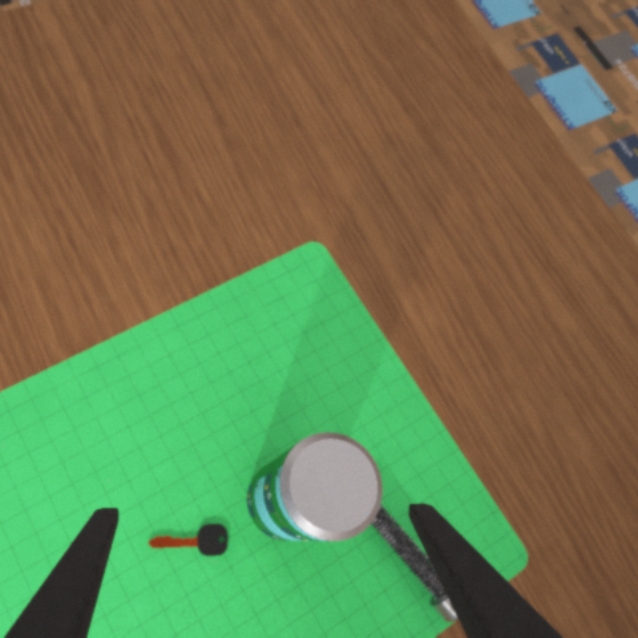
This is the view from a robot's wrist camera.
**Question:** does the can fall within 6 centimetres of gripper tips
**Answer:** nope

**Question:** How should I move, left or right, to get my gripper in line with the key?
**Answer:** left

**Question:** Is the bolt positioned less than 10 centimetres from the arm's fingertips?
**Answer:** nope

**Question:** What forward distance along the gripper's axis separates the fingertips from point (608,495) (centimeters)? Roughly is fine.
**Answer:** ~27 centimetres

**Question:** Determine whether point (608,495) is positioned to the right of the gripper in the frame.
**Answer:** yep

